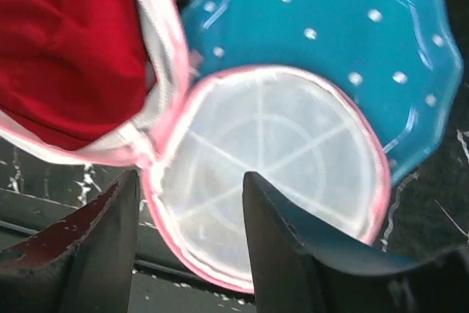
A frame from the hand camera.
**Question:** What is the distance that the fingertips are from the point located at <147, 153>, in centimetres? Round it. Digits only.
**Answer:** 14

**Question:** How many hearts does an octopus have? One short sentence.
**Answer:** An octopus has three hearts.

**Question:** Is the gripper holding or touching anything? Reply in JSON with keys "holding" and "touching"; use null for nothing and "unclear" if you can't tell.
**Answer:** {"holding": null, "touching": "unclear"}

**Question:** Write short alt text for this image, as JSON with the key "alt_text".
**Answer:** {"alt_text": "Wrist camera view of dark gripper fingers above a pink-rimmed translucent disc, with blue and red items beside it on a dark surface"}

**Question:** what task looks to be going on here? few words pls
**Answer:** Unclear, possibly picking up or sorting household items

